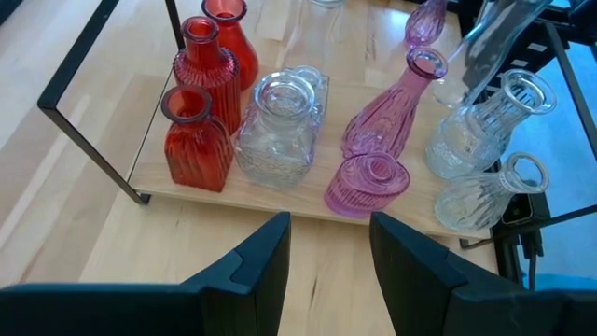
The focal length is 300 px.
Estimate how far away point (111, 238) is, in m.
0.32
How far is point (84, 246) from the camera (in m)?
0.32
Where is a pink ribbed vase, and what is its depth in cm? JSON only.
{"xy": [371, 178], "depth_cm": 27.1}
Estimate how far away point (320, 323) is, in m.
0.32
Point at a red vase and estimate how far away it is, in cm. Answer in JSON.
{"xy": [206, 63], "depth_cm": 25.8}
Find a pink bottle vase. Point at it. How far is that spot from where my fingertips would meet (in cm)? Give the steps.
Where the fingertips would meet: at (329, 224), depth ≈ 11.0 cm
Pink bottle vase: at (425, 20), depth ≈ 49.4 cm
Ahead = object depth − fingertip depth = 49.4 − 11.0 = 38.4 cm
Right of the fingertips ≈ 19.5 cm
Down from the fingertips ≈ -26.8 cm
Total distance = √(ahead² + right² + down²) = √(38.4² + 19.5² + (-26.8)²) = 50.7 cm
